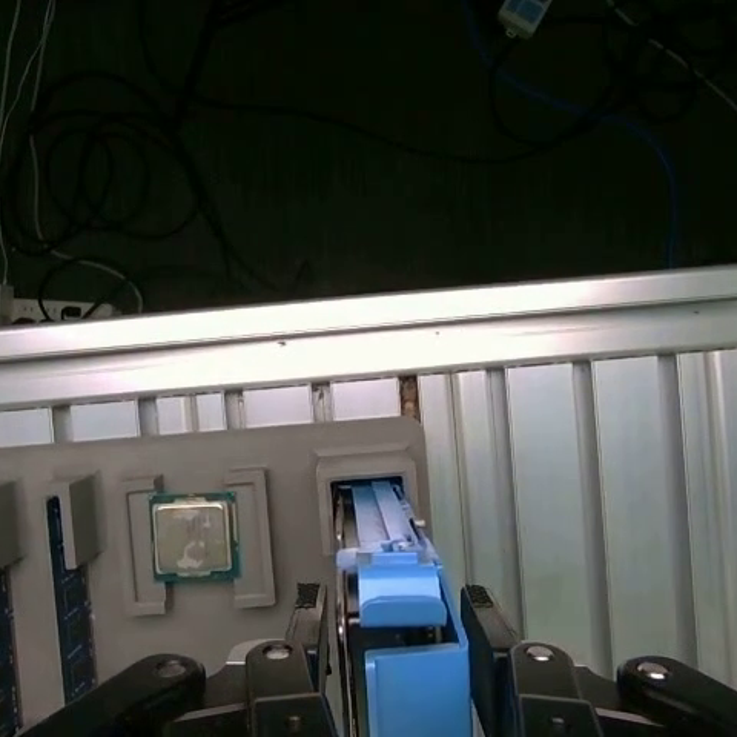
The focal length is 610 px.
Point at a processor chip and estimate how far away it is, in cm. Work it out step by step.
Position in the image: (191, 538)
Edges: (150, 538), (235, 535)
Apparent size = √((235 - 150)² + (538 - 535)²) = 85 px
True size ≈ 3.6 cm
Distance from the camera = focal length · true size / apparent size = 610 · 3.6 / 85 = 25.8 cm
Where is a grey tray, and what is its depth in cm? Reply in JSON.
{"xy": [251, 452], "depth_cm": 27.1}
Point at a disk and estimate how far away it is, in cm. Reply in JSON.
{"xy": [410, 682], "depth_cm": 11.9}
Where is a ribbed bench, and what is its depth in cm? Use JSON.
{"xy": [633, 508], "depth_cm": 28.0}
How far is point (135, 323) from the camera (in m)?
0.277
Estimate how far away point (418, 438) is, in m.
0.275
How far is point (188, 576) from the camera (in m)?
0.262
